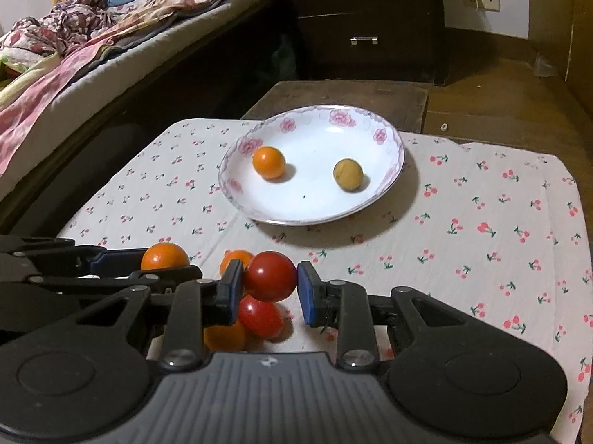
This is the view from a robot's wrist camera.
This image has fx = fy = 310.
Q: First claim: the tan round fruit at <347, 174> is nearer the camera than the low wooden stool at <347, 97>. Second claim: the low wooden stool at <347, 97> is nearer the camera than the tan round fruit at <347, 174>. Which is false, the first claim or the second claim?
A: the second claim
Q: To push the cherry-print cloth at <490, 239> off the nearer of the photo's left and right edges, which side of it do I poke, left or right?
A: left
